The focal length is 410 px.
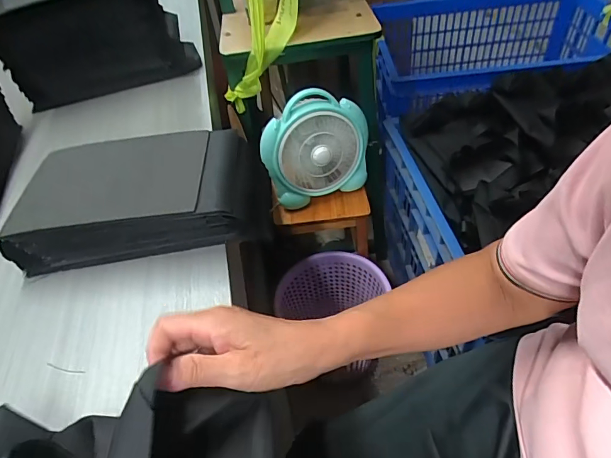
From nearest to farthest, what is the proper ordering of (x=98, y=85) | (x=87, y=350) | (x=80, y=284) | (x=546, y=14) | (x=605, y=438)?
(x=605, y=438)
(x=87, y=350)
(x=80, y=284)
(x=98, y=85)
(x=546, y=14)

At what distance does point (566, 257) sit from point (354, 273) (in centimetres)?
75.1

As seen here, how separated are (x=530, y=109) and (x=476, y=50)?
3.427 feet

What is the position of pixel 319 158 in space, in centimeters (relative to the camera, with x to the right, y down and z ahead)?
(3.1, -15.1, 87.9)

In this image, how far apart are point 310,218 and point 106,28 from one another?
51.9 centimetres

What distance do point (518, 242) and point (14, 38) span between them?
77.7 cm

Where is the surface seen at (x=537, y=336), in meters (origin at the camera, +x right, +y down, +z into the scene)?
(0.259, 0.121, 0.455)

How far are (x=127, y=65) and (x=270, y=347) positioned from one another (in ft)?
2.03

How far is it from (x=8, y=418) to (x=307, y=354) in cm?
24.4

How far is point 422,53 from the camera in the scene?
171.7cm

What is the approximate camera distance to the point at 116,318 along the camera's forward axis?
1.441 ft

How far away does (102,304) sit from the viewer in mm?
455

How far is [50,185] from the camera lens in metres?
0.49

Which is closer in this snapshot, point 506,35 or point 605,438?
point 605,438

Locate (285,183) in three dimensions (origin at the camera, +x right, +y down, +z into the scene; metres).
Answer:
(-0.044, -0.101, 0.910)

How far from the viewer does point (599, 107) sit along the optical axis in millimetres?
782

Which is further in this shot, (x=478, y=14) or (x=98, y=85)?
(x=478, y=14)

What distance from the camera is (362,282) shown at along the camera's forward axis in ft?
3.44

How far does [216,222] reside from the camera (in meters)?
0.45

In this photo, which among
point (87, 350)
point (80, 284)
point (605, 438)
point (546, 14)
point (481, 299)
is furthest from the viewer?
point (546, 14)

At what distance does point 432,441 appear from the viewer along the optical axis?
0.45 meters

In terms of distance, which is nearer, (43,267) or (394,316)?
(394,316)

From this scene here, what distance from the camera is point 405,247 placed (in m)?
1.12
